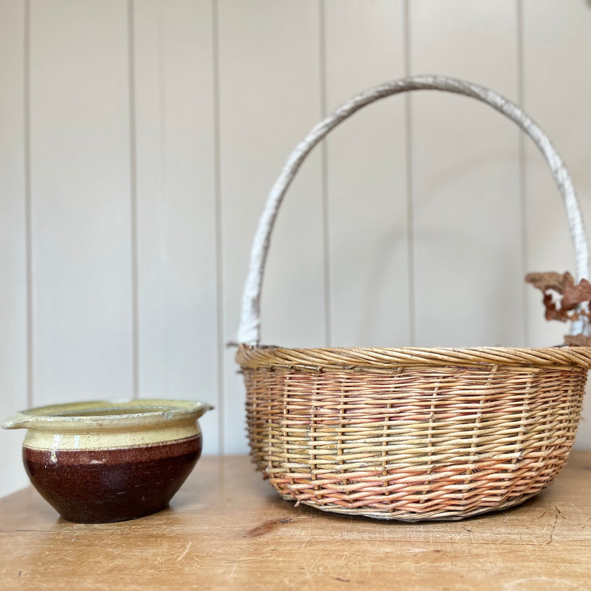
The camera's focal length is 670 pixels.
Q1. What depth does the camera see the basket base @ column 413, row 516 at in inches?
A1. 19.3 in

Q2. How far does the bowl rim @ column 107, row 415 sit from the wicker basket @ column 411, row 391 in inches?
A2. 9.8 in

Q3. Is the wicker basket at less than 10 in from the camera? Return a boolean.
A3. False

Q4. Which of the glazed stoneware bowl @ column 110, row 455 and the spot at pixel column 568, row 72 is at the greater distance from the camera?
A4. The spot at pixel column 568, row 72

